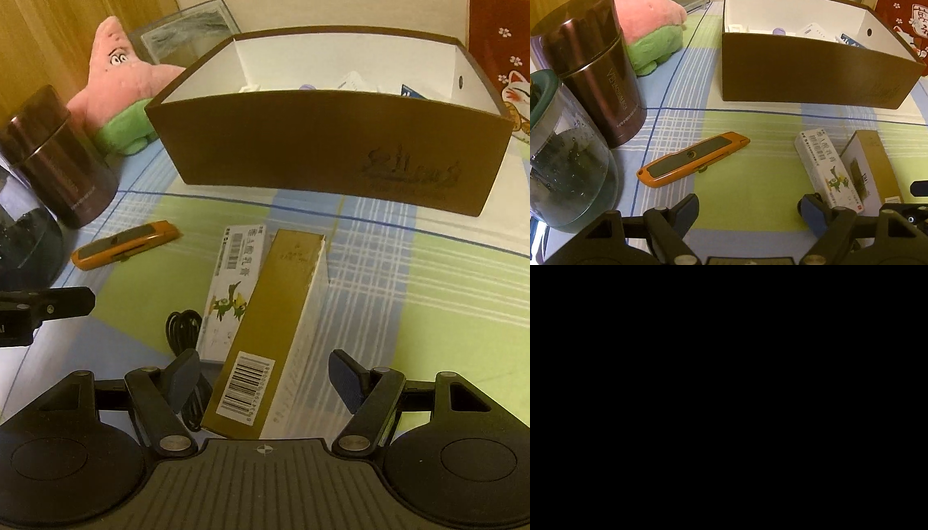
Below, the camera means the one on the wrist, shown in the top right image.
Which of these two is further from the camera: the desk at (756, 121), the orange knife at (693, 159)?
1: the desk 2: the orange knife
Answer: 1: the desk
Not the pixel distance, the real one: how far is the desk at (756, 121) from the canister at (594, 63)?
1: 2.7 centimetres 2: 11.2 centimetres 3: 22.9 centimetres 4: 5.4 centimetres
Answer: 3: 22.9 centimetres
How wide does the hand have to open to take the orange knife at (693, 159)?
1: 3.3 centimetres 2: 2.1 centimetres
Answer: 1: 3.3 centimetres
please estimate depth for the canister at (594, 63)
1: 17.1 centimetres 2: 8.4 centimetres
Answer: 1: 17.1 centimetres
